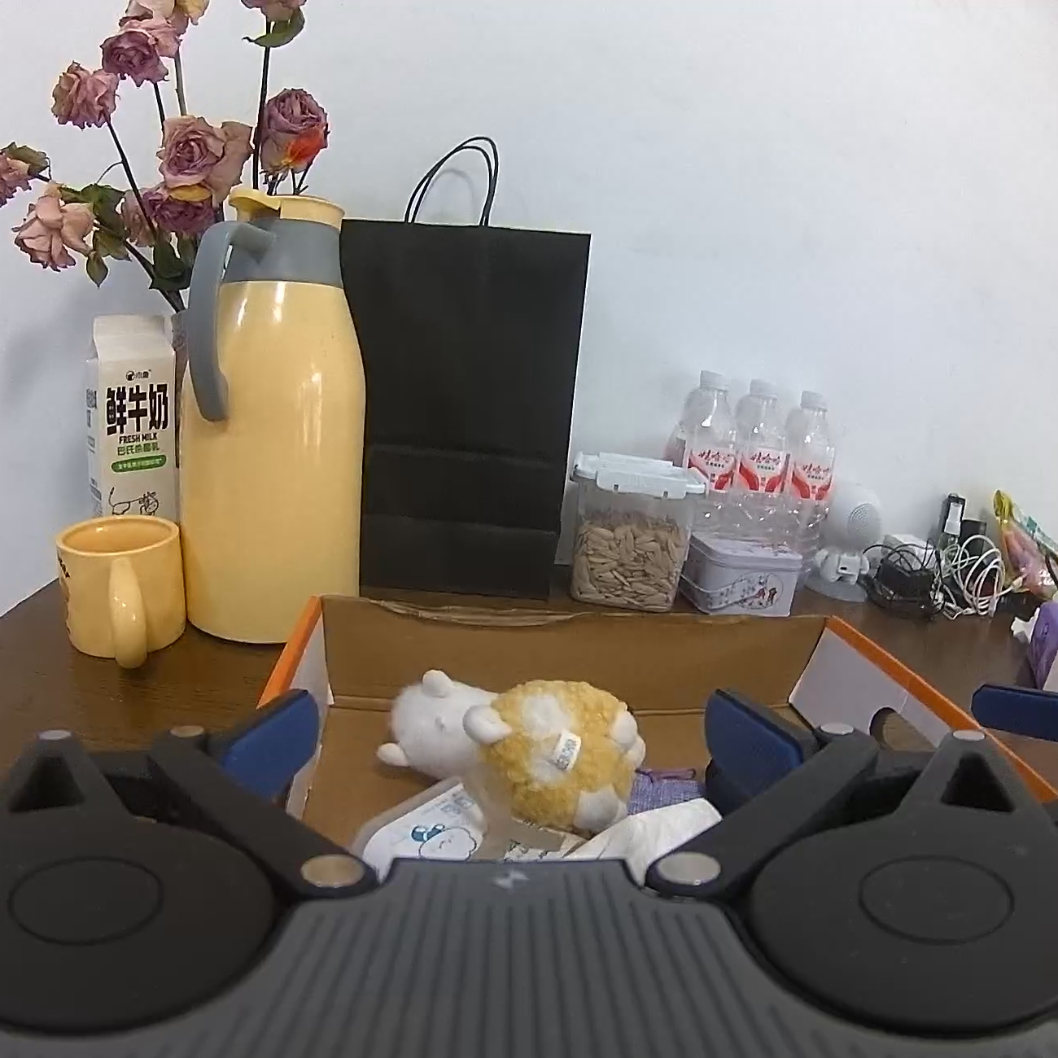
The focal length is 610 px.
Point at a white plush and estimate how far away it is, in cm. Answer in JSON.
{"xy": [433, 744], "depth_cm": 26.2}
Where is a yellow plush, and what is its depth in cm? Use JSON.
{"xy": [559, 751], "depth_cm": 19.4}
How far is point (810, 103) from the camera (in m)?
0.532
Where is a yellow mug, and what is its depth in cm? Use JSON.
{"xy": [120, 567], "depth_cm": 32.3}
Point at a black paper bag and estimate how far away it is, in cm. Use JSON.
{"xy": [465, 317], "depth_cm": 49.7}
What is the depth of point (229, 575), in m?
0.386
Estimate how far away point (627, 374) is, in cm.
62.3
